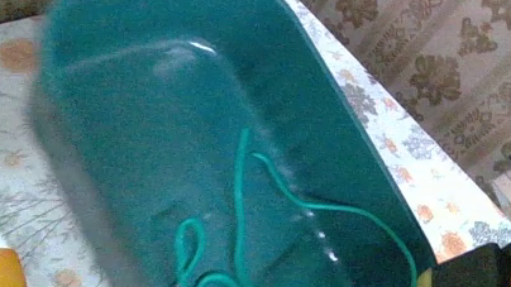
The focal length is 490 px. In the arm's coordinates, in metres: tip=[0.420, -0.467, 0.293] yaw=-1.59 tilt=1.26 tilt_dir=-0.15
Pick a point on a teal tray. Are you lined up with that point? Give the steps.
Teal tray: pixel (168, 60)
Spot straight below the gripper: below the picture
Error right in the picture ≈ -0.012 m
Error up in the picture ≈ 0.200 m
Picture right, in the arm's axes = (cos(yaw), sin(yaw)) = (cos(-1.59), sin(-1.59)) = (-0.019, -1.000)
Picture up, in the arm's axes = (-sin(yaw), cos(yaw)) = (1.000, -0.019)
Move = error right * picture right + error up * picture up = -0.012 * (-0.019, -1.000) + 0.200 * (1.000, -0.019) = (0.200, 0.008) m
New position = tip + move = (0.420, -0.467) + (0.200, 0.008) = (0.620, -0.459) m
Length of the move = sqrt(0.200^2 + 0.008^2) = 0.200 m
Lined up (within 0.02 m)? 0.200 >= 0.02, so no
